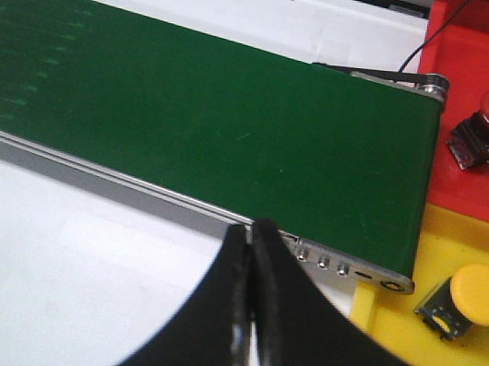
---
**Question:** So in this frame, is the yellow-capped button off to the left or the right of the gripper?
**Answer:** right

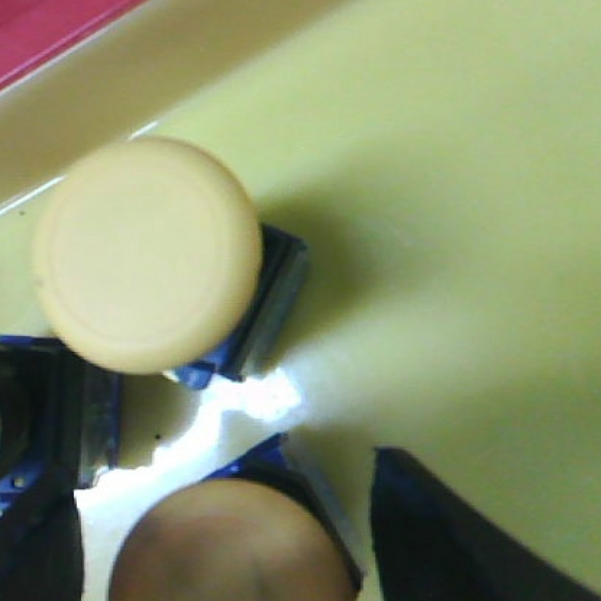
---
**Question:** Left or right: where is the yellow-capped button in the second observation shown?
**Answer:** left

